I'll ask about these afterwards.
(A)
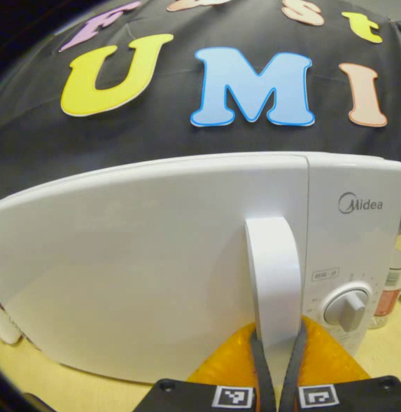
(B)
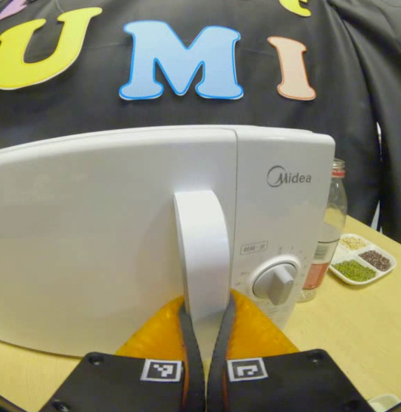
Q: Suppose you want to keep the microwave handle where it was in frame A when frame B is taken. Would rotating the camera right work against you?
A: yes
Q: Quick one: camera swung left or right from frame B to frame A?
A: left
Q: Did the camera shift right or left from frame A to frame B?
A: right
